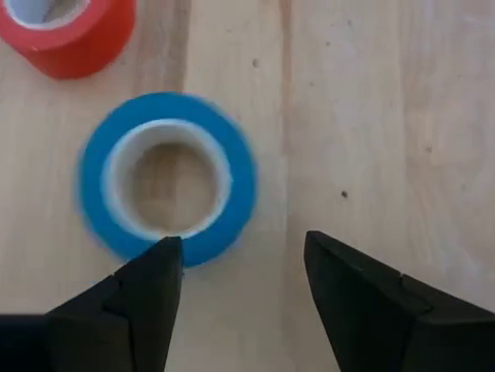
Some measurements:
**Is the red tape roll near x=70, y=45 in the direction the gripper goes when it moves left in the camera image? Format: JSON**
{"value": "yes"}

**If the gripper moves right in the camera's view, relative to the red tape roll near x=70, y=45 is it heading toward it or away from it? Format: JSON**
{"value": "away from it"}

